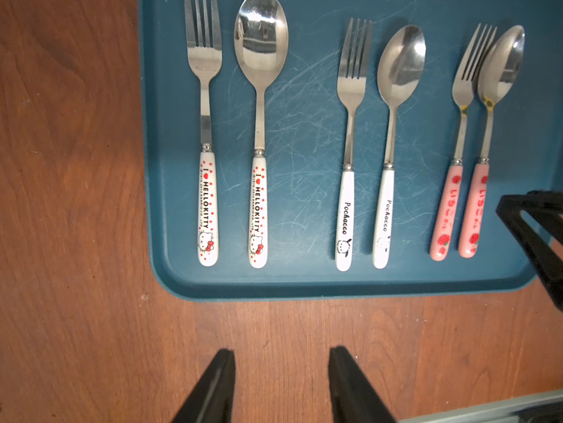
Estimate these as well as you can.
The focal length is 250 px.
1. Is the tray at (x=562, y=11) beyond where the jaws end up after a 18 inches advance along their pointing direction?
No
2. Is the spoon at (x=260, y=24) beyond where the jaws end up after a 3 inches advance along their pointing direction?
Yes
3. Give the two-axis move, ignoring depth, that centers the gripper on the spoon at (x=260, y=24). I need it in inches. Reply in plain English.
Approximately 0.6 inches left and 4.5 inches up.
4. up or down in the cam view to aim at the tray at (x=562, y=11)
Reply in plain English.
It's up.
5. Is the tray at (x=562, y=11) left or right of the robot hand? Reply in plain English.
Right.
